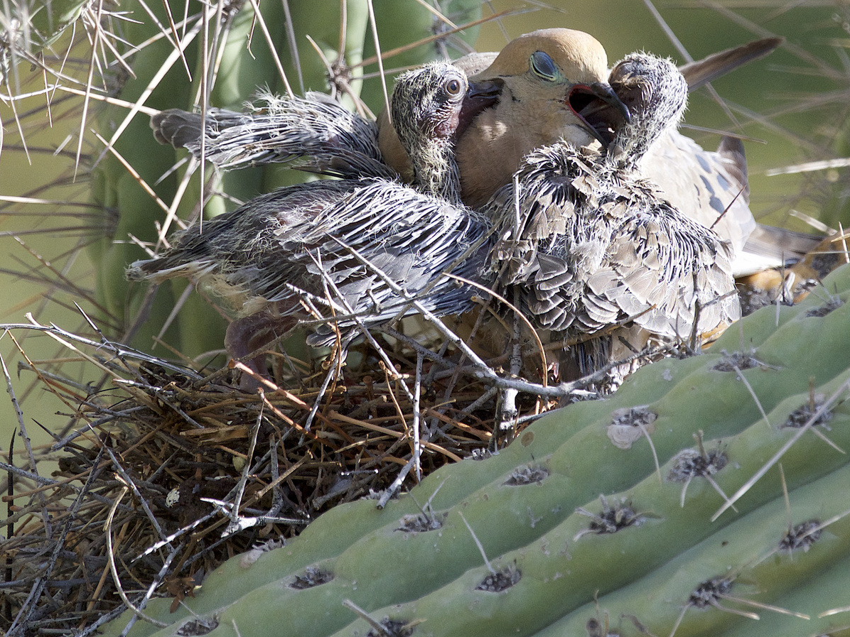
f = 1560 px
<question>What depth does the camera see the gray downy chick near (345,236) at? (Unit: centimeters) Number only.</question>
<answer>38.8</answer>
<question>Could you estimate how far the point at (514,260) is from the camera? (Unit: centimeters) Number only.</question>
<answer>39.3</answer>
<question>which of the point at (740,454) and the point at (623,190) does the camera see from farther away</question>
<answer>point at (623,190)</answer>
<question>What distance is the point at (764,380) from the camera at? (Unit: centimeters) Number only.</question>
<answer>31.7</answer>
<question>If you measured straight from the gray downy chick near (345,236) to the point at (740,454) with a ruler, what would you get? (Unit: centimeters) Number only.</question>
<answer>12.7</answer>
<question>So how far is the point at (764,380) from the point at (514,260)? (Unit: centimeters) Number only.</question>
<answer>9.5</answer>
